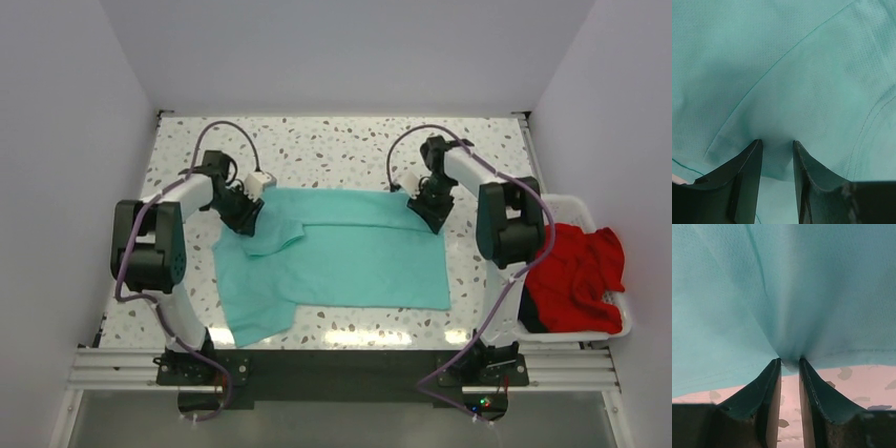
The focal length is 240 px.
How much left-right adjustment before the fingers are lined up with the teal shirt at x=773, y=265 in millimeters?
left 7 millimeters

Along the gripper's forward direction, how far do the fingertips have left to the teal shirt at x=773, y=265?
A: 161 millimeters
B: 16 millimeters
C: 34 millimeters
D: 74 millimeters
B

